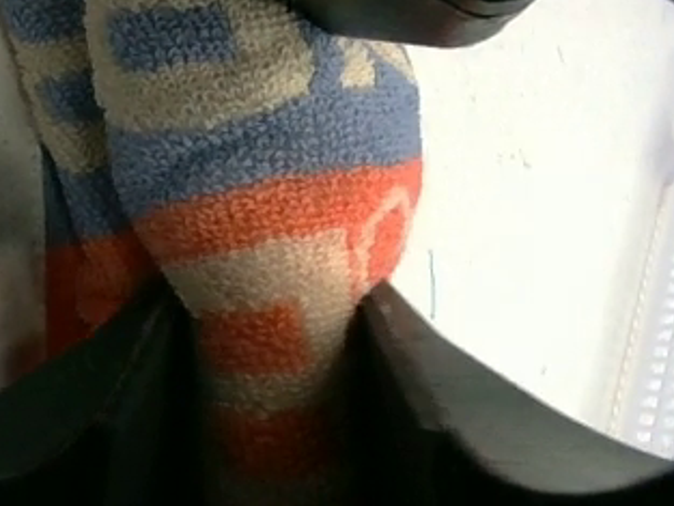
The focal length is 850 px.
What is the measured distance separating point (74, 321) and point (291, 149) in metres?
0.058

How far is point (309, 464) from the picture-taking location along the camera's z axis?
0.389 feet

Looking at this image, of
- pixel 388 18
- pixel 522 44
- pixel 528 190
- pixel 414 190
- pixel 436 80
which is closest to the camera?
pixel 388 18

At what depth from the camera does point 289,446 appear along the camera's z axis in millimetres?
118

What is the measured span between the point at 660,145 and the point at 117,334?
0.511 meters

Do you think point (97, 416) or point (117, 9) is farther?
point (117, 9)

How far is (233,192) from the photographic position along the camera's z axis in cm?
10.6

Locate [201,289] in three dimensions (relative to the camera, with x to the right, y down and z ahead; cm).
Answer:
(-1.8, 0.5, 11.3)

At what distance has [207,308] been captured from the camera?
114mm

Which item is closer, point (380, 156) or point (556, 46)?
point (380, 156)

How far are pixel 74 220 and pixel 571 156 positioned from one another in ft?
1.008

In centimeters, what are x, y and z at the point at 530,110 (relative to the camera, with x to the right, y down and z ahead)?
(7.8, -5.8, 34.5)

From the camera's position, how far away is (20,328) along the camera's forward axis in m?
0.141

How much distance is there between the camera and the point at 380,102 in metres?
0.114

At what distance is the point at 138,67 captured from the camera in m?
0.102

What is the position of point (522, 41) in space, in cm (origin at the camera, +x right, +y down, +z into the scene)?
(7.2, -8.2, 32.9)

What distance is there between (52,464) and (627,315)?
500mm

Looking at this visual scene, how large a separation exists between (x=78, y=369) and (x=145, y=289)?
33 mm

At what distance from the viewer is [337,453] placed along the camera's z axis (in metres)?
0.120

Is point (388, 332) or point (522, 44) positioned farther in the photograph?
point (522, 44)

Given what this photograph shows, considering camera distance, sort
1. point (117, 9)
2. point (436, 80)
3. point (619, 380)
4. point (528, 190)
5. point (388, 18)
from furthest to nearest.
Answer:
point (619, 380) > point (528, 190) > point (436, 80) > point (117, 9) > point (388, 18)

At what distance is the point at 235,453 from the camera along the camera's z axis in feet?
0.389

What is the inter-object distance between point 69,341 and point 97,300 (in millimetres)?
12
